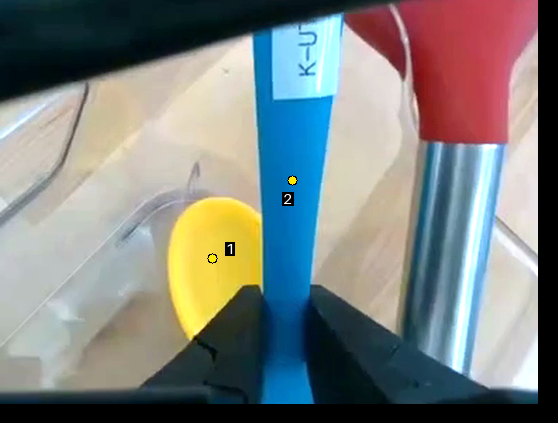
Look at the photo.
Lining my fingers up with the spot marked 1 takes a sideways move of 0.8 inches left.
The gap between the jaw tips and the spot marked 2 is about 1.3 inches.
